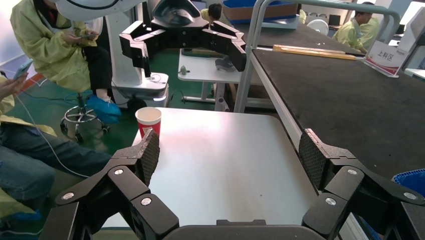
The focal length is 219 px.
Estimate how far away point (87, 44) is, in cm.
172.3
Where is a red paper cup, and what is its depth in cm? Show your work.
Position in the image: (148, 120)
Edges: (137, 123), (160, 119)
Size in the image = √((160 - 137)² + (123 - 119)²) = 23 px
Real size ≈ 8.0 cm
Distance = focal length · real size / size in the image = 219 · 8.0 / 23 = 76.2 cm
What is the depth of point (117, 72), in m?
2.247
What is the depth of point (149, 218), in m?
0.073
